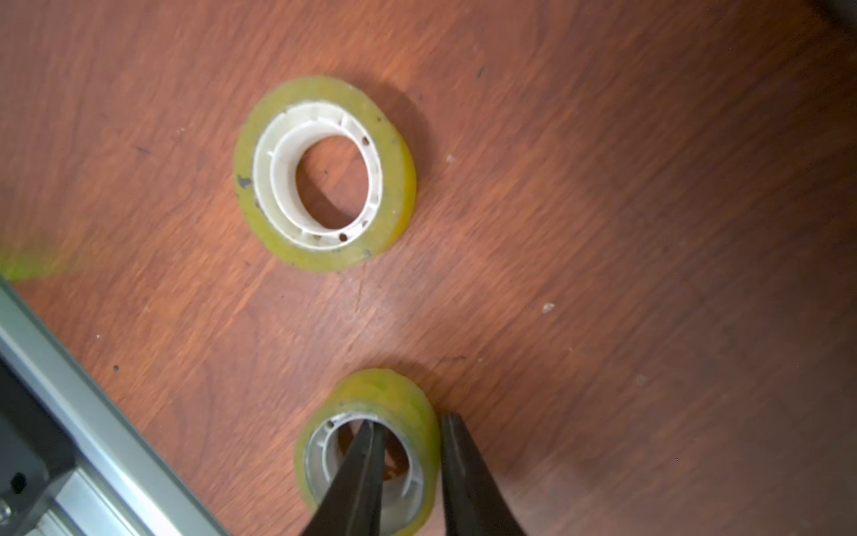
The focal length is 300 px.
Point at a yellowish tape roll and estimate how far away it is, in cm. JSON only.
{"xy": [314, 108], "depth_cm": 7.6}
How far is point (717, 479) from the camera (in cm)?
8.5
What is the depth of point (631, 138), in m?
0.08
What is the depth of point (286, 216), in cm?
8.4
